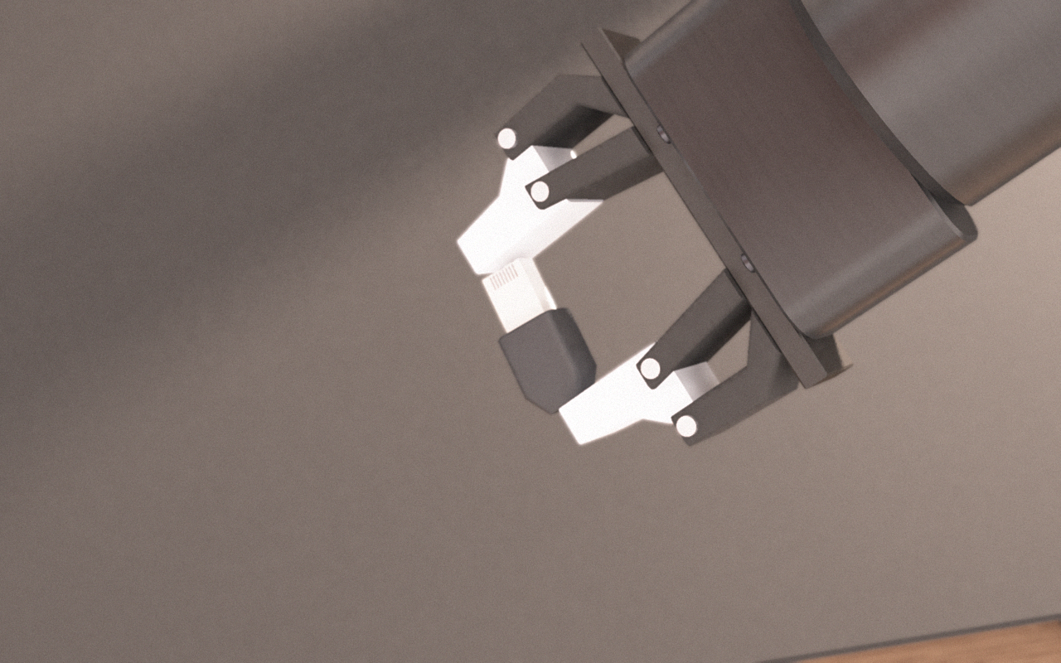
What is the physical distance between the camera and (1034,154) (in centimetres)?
25.6

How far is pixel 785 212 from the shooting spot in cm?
27.3

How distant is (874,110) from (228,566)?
319 millimetres

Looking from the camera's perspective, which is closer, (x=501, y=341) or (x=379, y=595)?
(x=501, y=341)

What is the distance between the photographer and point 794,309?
10.78 inches

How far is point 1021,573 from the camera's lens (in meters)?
0.481

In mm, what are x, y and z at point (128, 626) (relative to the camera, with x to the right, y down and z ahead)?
(-145, 106, 475)

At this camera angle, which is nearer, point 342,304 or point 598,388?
point 598,388

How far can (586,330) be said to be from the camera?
50.7 cm

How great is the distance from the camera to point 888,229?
0.263 meters

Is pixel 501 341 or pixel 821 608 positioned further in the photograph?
pixel 821 608

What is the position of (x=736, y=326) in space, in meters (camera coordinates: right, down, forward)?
(0.047, -0.001, 0.301)

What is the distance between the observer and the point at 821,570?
481mm

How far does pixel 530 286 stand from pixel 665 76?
62mm

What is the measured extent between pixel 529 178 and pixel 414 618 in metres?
0.224

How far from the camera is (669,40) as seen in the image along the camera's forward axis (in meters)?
0.282

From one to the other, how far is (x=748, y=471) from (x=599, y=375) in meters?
0.067
